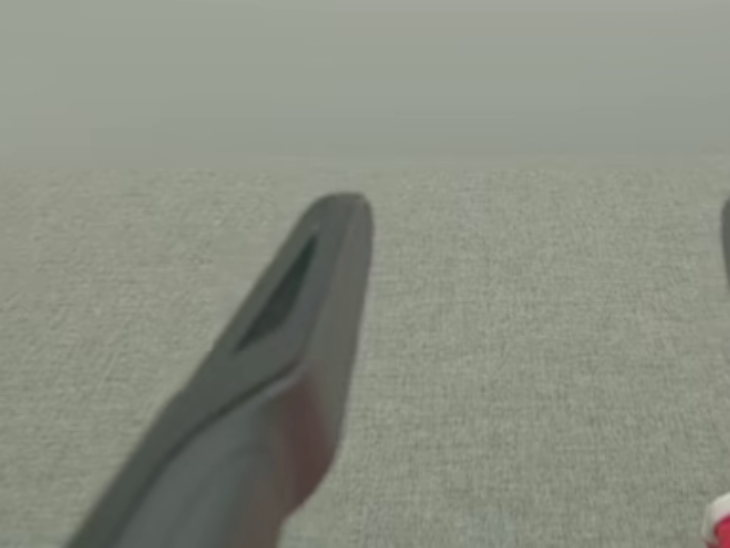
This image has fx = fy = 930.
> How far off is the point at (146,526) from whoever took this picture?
7.0 cm
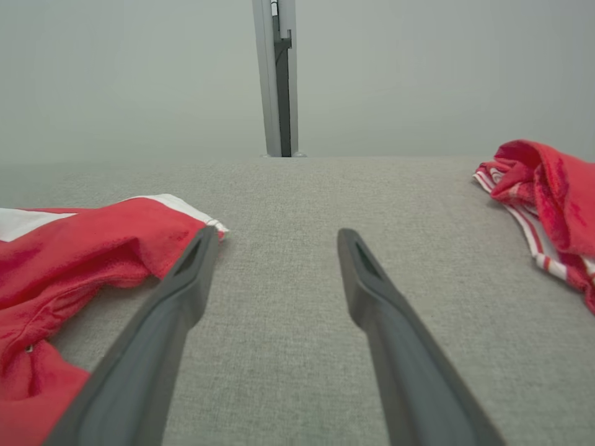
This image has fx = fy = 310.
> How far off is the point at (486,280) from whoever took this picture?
20.7 cm
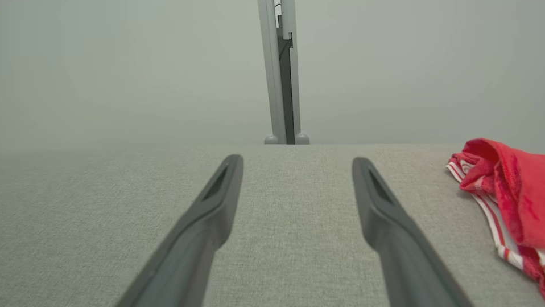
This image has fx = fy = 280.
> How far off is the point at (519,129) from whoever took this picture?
63.2 cm
